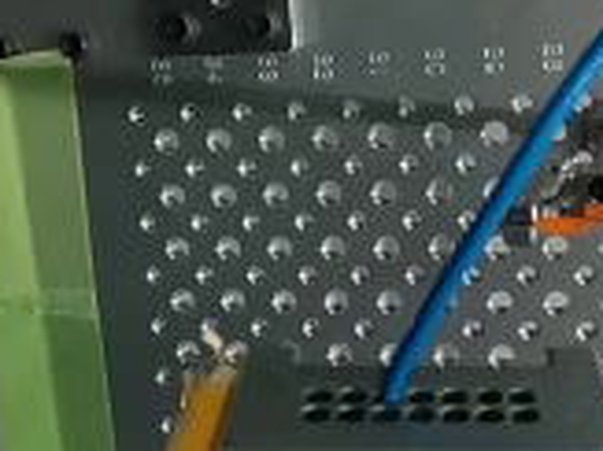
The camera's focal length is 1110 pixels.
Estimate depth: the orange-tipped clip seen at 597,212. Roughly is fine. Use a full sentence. The range from the camera to the orange-tipped clip seen at 597,212 is 22 cm.
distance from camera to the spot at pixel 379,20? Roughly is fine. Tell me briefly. The spot at pixel 379,20 sits 38 cm from the camera.
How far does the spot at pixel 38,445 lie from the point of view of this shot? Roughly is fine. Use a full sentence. The z-distance from the camera to the spot at pixel 38,445 is 45 cm.
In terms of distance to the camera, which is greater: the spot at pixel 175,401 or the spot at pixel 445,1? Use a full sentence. Seen from the camera, of the spot at pixel 175,401 and the spot at pixel 445,1 the further one is the spot at pixel 175,401.
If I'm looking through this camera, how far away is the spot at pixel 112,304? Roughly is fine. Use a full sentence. The spot at pixel 112,304 appears at a camera distance of 43 cm.
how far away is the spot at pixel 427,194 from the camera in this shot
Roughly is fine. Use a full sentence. The photo places the spot at pixel 427,194 at a depth of 39 cm.
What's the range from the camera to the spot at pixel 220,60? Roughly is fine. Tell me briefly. The spot at pixel 220,60 sits 40 cm from the camera.
